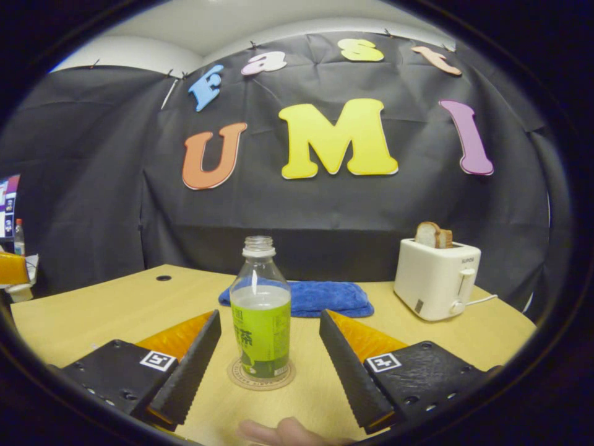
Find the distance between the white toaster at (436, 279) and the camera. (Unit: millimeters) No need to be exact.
The camera is 297 mm from the white toaster at (436, 279).
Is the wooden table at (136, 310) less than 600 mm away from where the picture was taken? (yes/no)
Yes
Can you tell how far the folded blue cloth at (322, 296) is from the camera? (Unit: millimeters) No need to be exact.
Close to 438 mm.
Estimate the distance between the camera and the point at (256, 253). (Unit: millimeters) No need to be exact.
Roughly 182 mm from the viewpoint.
